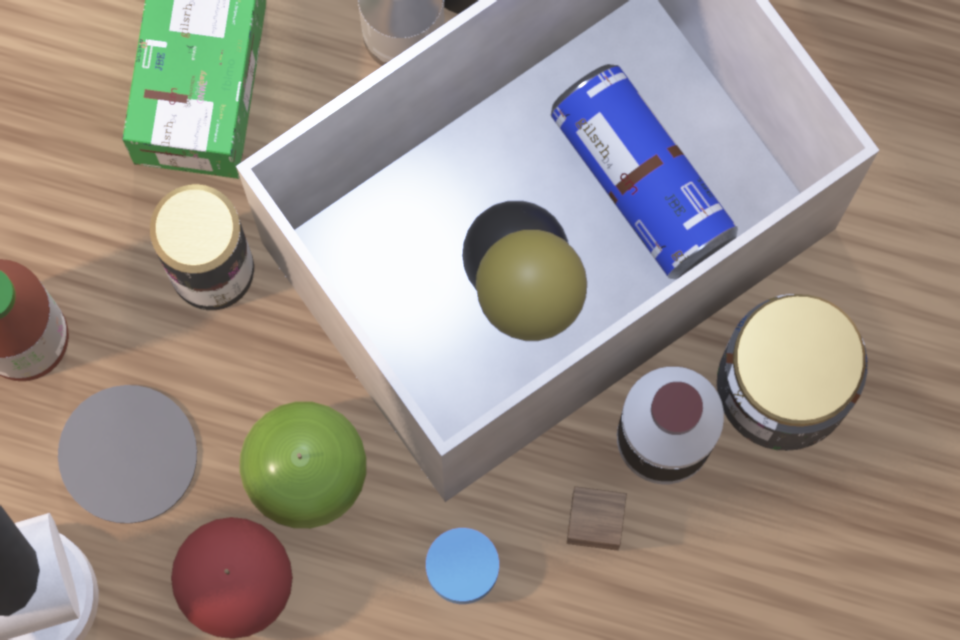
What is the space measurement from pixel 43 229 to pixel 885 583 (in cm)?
57.0

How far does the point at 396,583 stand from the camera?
1.973 m

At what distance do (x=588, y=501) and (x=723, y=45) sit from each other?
29.0 cm

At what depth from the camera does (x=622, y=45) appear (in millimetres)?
2029

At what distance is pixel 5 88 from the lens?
202.6cm

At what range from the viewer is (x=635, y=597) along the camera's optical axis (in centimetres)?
197.1

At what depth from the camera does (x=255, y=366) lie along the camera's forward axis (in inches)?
78.58

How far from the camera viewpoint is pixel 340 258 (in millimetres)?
2005

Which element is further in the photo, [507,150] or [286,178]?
[507,150]

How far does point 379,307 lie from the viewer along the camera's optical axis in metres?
1.999

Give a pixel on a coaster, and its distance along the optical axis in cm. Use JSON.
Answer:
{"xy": [127, 454], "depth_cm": 198.2}

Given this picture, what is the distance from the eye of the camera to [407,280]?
2.002m

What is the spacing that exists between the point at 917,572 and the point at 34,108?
625 millimetres

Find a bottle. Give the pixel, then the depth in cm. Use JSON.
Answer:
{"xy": [669, 425], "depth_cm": 186.0}

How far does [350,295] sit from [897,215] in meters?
0.348

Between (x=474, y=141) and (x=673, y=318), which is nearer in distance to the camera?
(x=673, y=318)

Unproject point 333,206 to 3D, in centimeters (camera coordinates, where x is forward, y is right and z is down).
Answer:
(201.0, -9.2, -7.1)

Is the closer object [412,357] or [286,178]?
[286,178]

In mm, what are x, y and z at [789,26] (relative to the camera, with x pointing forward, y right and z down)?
(2034, 197, -187)
